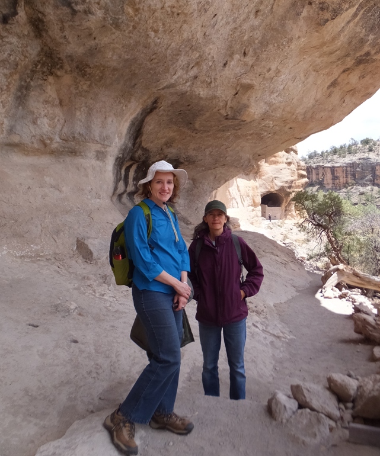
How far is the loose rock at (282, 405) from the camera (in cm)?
202.9
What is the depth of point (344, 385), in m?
2.20
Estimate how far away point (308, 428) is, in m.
1.90
